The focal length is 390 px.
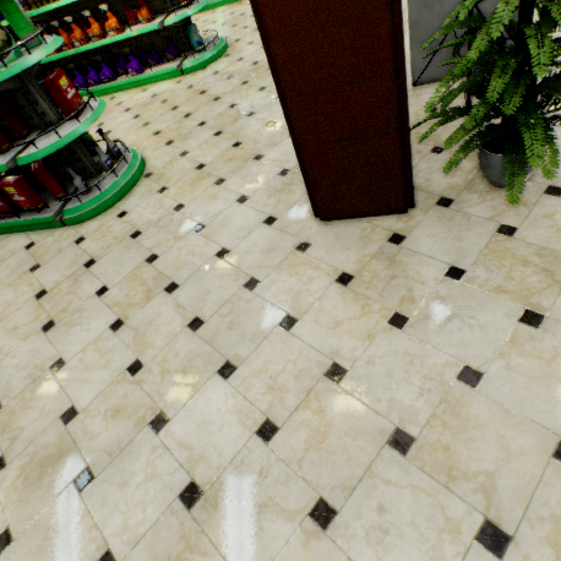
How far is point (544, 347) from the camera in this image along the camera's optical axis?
1803mm

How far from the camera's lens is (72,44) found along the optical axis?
5977mm

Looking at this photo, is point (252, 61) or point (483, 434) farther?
point (252, 61)

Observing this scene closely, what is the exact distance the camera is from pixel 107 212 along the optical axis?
3828mm

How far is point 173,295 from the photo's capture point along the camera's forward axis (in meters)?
2.77

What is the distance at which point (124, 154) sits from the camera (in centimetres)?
402

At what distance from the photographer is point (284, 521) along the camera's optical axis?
5.48 feet

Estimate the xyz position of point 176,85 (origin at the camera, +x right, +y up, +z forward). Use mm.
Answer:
(-1544, 2928, 5766)

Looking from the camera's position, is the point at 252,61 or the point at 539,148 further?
the point at 252,61

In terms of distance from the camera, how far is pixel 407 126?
7.22 feet

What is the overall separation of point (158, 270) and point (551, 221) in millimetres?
2629

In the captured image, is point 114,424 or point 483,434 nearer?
point 483,434

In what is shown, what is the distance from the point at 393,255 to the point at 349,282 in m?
0.33

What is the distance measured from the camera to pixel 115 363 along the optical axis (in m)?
2.52

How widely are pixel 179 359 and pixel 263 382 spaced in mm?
590

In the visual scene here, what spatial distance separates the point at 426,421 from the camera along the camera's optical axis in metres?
1.75

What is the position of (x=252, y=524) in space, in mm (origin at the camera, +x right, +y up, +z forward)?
(-115, -1026, 1698)

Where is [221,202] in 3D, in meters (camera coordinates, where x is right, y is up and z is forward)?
(-0.51, 0.67, 3.36)

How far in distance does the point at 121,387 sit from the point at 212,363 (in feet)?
1.90

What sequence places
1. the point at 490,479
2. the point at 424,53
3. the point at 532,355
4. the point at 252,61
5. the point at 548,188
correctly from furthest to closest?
the point at 252,61, the point at 424,53, the point at 548,188, the point at 532,355, the point at 490,479

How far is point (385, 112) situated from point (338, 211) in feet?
2.51

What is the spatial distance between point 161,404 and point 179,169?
2.56m

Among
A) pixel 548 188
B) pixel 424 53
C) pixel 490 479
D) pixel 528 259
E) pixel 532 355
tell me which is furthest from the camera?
pixel 424 53
